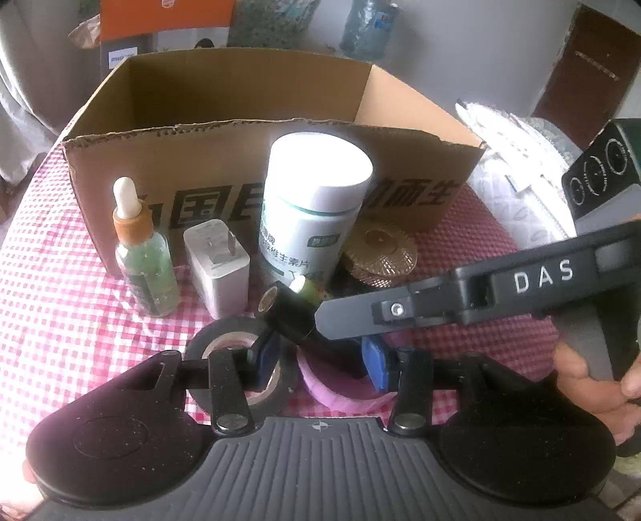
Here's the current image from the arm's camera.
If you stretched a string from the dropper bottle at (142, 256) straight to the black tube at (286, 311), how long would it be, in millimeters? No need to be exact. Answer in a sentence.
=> The actual distance between the dropper bottle at (142, 256) and the black tube at (286, 311) is close to 79 mm.
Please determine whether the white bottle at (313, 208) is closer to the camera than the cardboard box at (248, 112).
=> yep
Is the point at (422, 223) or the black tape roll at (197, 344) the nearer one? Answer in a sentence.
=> Between the point at (422, 223) and the black tape roll at (197, 344), the one that comes first in depth is the black tape roll at (197, 344).
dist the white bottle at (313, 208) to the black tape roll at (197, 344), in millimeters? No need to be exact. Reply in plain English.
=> Straight-line distance, the white bottle at (313, 208) to the black tape roll at (197, 344): 98 mm.
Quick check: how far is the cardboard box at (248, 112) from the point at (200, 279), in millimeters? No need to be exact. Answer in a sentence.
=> Taking depth into account, the cardboard box at (248, 112) and the point at (200, 279) are 236 mm apart.
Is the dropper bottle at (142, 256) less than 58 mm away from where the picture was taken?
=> nope
